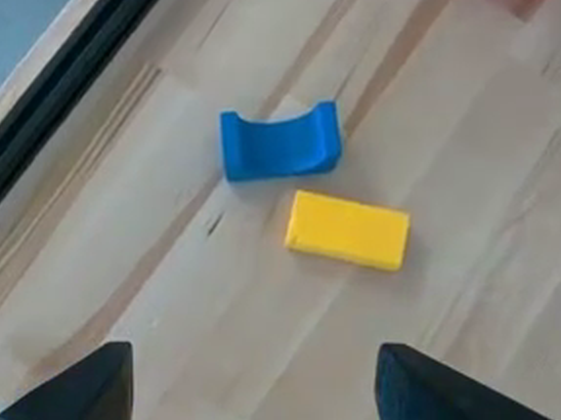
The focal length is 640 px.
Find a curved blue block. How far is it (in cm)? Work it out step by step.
Pixel: (284, 149)
Opposite edges: (221, 147), (340, 136)
Span in the image = √((340 − 221)² + (147 − 136)²) = 120 px
True span ≈ 6.2 cm
Depth = focal length × true span / span in the image = 640 × 6.2 / 120 = 33.1 cm
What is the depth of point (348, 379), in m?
0.333
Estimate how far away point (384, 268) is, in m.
0.334
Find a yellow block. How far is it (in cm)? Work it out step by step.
Pixel: (341, 229)
Opposite edges: (289, 218), (406, 243)
Span in the image = √((406 − 289)² + (243 − 218)²) = 120 px
True span ≈ 6.2 cm
Depth = focal length × true span / span in the image = 640 × 6.2 / 120 = 33.1 cm
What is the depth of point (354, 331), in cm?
33.7
